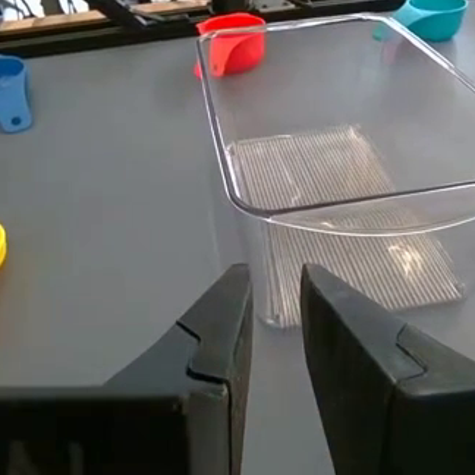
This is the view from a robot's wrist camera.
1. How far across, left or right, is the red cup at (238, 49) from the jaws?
Roughly 1.4 cm left.
